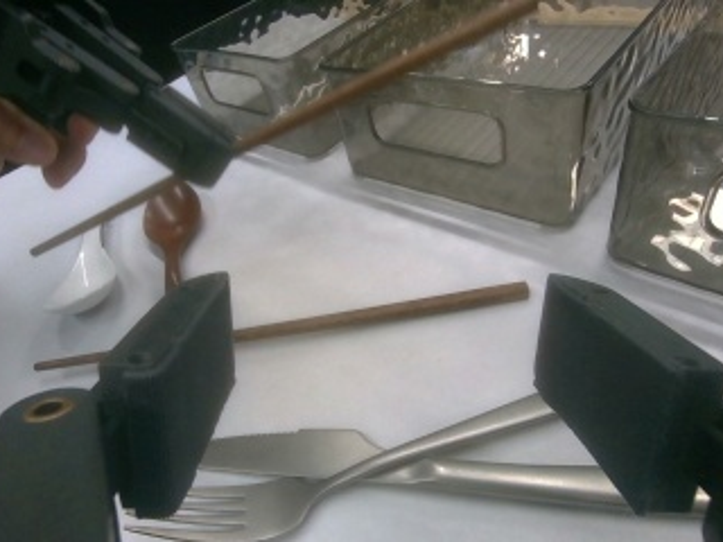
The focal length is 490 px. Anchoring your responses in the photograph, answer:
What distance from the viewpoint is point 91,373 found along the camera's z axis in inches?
9.94

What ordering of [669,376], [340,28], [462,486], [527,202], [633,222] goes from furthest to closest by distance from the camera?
[340,28] → [527,202] → [633,222] → [462,486] → [669,376]

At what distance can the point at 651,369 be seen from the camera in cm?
6.7

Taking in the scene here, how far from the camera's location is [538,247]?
9.90 inches

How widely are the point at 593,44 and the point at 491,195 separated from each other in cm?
22.2

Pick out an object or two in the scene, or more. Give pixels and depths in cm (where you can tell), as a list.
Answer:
- brown spoon (172, 222): 31.6 cm
- raised chopstick (394, 68)
- flat chopstick (360, 315): 24.1 cm
- white spoon (82, 276): 30.7 cm

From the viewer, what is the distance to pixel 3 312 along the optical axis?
309mm

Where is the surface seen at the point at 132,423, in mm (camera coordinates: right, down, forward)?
(-32, 21, 67)

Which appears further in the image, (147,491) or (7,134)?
(7,134)

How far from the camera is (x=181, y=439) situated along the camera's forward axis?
0.241 feet

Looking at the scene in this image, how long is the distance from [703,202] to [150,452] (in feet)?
0.663

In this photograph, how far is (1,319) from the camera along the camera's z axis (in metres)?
0.304

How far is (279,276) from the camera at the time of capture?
27.8cm

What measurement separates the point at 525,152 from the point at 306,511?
0.600 feet

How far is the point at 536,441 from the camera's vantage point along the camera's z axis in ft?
0.593

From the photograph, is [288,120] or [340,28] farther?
[340,28]

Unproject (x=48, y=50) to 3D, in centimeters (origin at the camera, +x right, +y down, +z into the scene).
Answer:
(-10.9, -7.7, 16.5)

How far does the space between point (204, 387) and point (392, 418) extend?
0.131 metres
